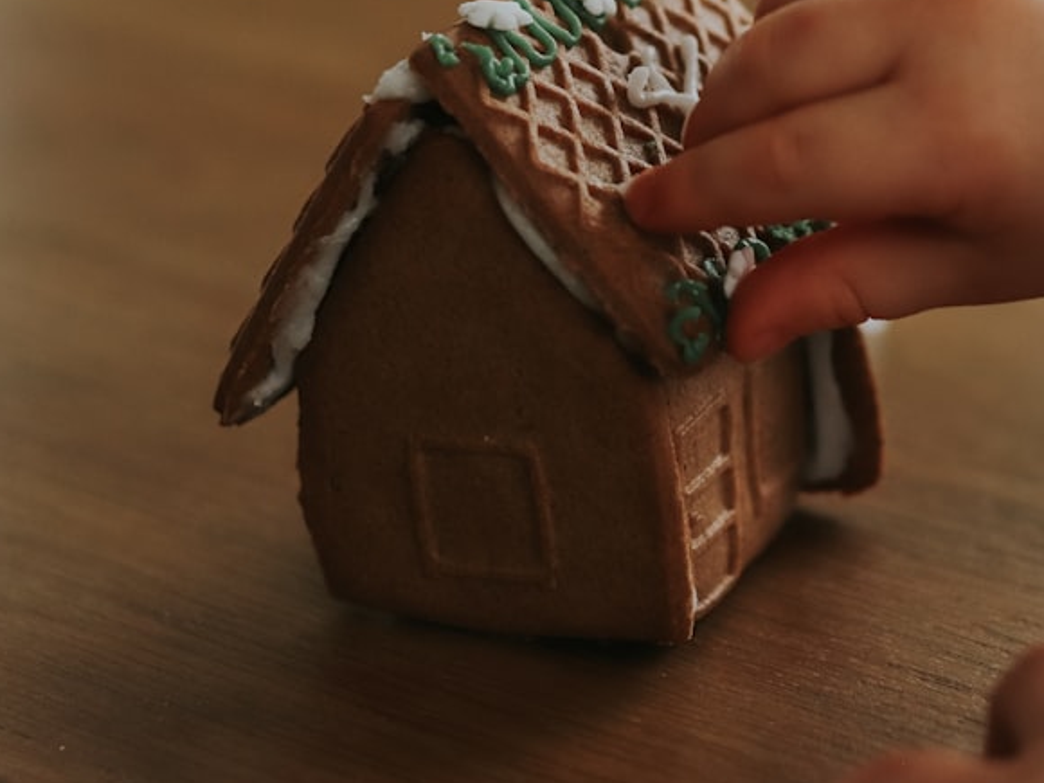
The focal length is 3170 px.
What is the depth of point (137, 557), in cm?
50.6
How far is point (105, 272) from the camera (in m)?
0.60
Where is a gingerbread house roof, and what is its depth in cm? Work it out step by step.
Location: (551, 161)
Opposite edges: (233, 344), (746, 26)
Size in pixels = sqrt((746 - 233)**2 + (344 - 26)**2) = 604 px
Real size ~ 8.8 cm
Depth = focal length * real size / size in pixels = 3170 * 8.8 / 604 = 46.2 cm
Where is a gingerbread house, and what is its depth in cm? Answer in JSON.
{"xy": [540, 324], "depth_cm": 45.6}
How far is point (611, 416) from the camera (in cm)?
45.7
